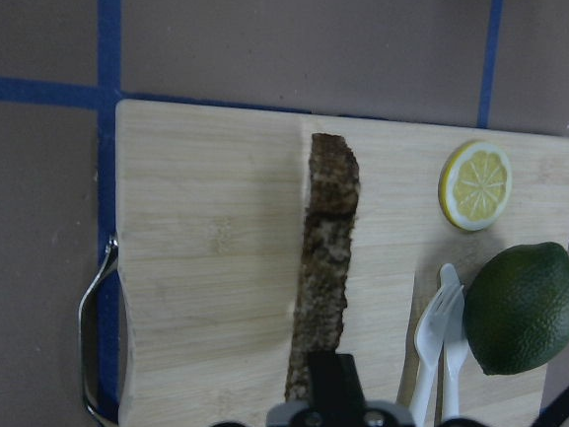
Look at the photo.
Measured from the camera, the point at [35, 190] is 21 cm away.
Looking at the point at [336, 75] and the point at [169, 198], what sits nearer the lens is the point at [169, 198].
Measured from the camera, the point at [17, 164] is 20 cm away.
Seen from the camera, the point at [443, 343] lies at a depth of 31 cm.
